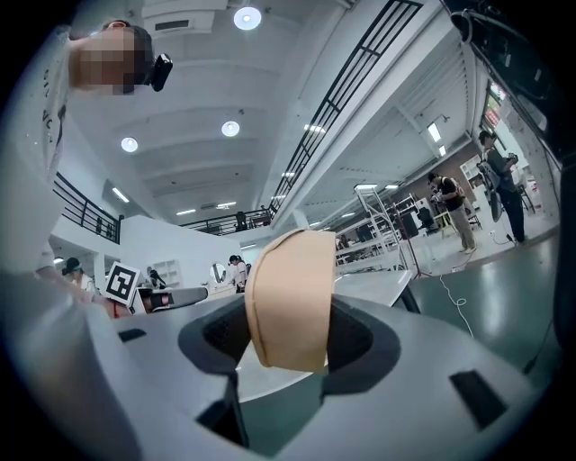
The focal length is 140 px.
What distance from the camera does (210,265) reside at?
3.431 metres

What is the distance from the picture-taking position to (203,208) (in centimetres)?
760.4

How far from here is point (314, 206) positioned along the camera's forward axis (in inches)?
197.68

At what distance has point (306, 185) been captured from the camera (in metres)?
3.226

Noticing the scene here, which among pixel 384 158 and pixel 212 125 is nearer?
pixel 384 158

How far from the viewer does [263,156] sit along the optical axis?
5.526 metres

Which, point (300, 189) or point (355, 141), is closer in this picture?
point (355, 141)

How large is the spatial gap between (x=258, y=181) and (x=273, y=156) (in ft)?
7.170

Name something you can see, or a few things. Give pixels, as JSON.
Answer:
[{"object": "container", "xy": [290, 298]}]

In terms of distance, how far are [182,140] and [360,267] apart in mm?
6679

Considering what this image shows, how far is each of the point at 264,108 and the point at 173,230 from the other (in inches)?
192.74

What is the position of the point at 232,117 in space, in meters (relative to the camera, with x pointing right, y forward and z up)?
(-1.856, 3.678, 3.744)

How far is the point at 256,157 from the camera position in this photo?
5720 mm

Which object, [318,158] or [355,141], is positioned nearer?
[355,141]

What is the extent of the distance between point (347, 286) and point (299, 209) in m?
3.517

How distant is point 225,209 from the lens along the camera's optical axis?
28.159 ft

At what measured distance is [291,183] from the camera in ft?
14.176

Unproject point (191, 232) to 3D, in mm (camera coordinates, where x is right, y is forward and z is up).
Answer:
(-2833, 3522, -143)
